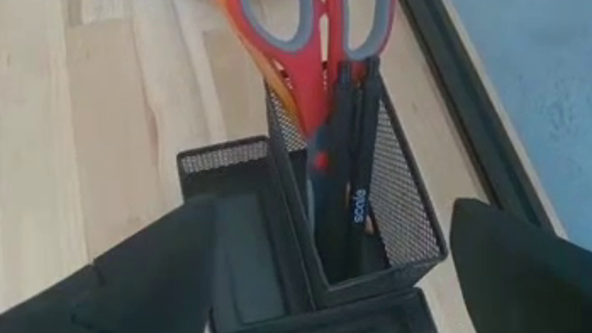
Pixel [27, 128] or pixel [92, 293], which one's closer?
Pixel [92, 293].

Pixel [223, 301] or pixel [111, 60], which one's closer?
Pixel [223, 301].

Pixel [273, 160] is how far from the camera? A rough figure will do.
0.31m.

